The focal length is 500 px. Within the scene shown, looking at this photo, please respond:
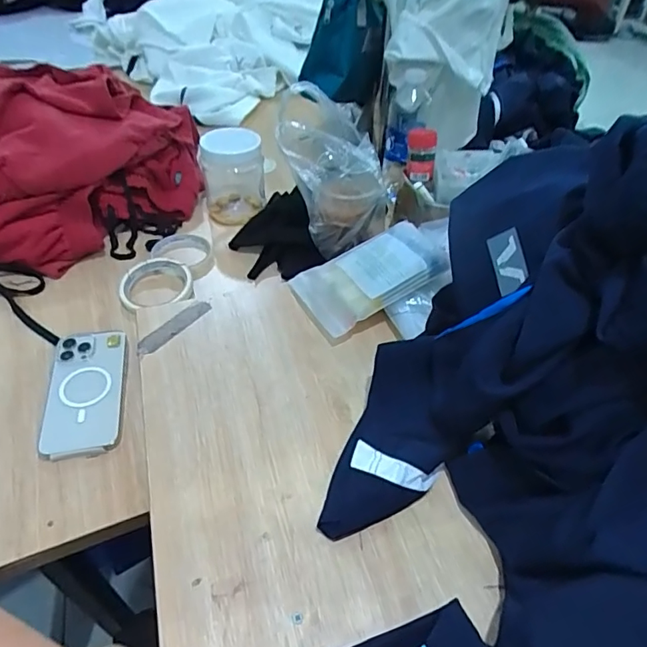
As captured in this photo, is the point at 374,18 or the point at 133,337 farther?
the point at 374,18

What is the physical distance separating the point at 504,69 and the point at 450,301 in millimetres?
812

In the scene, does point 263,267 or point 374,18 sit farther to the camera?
point 374,18

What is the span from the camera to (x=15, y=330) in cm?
62.1

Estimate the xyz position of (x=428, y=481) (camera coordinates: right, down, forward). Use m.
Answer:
(0.093, 0.140, 0.440)

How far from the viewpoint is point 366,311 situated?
1.862 ft

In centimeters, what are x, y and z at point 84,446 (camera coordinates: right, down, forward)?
(-24.2, 12.5, 50.5)

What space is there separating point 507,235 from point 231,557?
359 mm

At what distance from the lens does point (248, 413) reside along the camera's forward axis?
49.9 cm

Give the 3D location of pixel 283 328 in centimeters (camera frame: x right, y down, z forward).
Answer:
(-4.7, 0.6, 57.8)

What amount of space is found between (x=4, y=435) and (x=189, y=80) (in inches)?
33.99

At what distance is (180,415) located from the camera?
50.2 cm

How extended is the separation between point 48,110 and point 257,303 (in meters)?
0.423

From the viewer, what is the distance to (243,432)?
48.0 cm

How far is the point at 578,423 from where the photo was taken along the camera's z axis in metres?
0.364

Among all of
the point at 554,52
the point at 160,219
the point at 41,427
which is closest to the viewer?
the point at 41,427

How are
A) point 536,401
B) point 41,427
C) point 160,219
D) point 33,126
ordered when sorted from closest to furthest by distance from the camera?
point 536,401 < point 41,427 < point 33,126 < point 160,219

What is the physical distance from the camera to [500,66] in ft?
3.383

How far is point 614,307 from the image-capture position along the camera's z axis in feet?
1.136

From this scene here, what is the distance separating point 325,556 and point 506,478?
6.46 inches

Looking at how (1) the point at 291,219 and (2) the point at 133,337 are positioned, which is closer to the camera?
(2) the point at 133,337

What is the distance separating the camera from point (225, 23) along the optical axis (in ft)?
3.957

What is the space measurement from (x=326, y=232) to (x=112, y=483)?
1.344 ft
